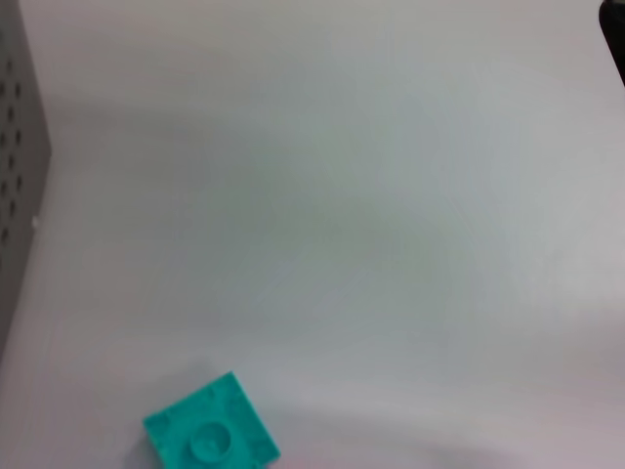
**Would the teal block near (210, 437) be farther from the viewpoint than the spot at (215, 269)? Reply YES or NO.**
NO.

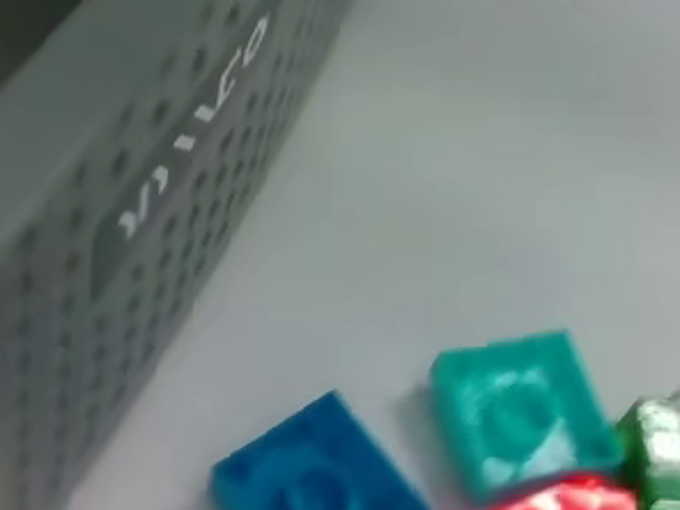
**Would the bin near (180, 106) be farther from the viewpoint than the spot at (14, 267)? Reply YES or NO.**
YES.

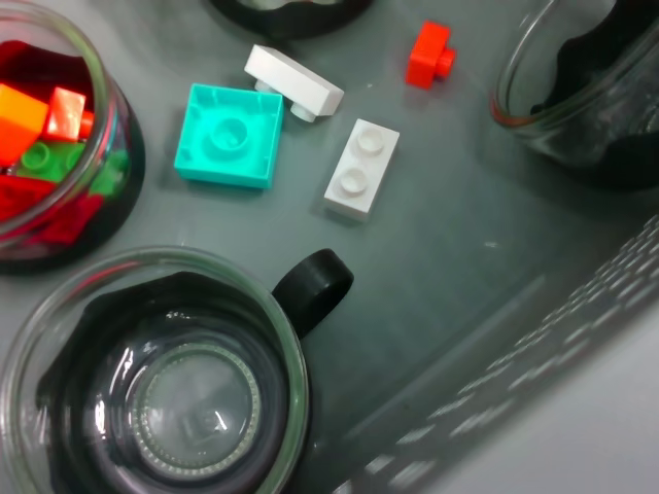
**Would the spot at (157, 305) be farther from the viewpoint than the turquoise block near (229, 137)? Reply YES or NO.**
NO.

